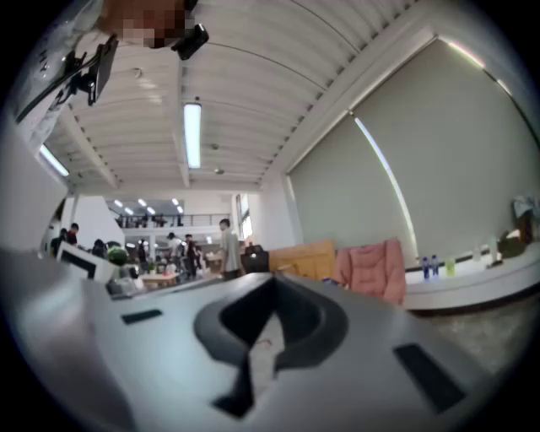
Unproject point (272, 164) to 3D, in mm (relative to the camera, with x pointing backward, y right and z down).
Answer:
(-2767, -25, -1090)

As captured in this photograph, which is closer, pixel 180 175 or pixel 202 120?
pixel 202 120

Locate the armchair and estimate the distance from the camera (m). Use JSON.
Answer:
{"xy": [371, 268], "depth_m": 0.941}

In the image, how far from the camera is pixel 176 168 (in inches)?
86.73

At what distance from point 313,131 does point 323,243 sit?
1689 millimetres

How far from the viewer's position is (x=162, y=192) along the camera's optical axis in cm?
236.4

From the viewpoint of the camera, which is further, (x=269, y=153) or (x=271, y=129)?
(x=269, y=153)

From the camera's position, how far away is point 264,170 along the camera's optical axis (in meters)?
3.041

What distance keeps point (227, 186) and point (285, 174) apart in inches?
59.77

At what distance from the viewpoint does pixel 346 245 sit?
5.221ft

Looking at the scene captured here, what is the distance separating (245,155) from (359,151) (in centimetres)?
202.4

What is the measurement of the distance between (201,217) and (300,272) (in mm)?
4140

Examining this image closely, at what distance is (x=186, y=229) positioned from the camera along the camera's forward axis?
13.654ft

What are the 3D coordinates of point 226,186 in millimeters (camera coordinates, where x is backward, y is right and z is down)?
(-3094, -1224, -665)

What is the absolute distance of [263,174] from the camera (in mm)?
3162

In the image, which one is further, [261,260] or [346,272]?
[261,260]

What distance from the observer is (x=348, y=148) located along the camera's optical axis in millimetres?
1463

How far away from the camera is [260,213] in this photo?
3.625 meters
